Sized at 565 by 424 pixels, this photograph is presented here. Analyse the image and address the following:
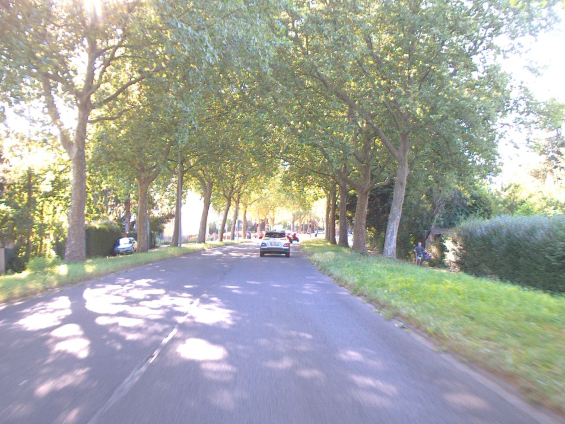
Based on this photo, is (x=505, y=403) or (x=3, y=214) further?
(x=3, y=214)

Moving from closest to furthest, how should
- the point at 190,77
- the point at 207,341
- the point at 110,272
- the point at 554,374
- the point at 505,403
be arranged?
the point at 505,403 < the point at 554,374 < the point at 207,341 < the point at 110,272 < the point at 190,77

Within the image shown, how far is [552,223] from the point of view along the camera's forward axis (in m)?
26.8

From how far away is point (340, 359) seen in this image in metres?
8.27

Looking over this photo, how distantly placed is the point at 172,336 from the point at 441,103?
2354 centimetres

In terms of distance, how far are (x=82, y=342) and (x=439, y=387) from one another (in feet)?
15.9

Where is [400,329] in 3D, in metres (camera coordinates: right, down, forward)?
(1.87, 1.78, 11.12)

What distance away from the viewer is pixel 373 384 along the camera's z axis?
7049mm

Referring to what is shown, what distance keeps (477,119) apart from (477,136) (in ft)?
2.85

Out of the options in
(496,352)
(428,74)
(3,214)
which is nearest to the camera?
(496,352)

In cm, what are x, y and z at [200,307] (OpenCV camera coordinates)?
(-163, 180, 1375)

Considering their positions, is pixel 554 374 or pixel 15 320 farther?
pixel 15 320

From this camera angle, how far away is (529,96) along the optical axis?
113 ft

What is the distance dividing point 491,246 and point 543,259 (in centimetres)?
629

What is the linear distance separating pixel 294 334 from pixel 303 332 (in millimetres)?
144

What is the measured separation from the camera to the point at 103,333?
1003 cm

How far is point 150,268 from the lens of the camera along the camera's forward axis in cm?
2741

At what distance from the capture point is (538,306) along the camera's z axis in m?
12.2

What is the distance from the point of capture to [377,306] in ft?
48.6

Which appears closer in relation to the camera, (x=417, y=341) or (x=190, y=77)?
(x=417, y=341)

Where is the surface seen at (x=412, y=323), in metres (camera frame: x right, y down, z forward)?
(2.17, 1.78, 11.73)

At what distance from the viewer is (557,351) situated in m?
7.85

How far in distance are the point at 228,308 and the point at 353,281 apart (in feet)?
22.0
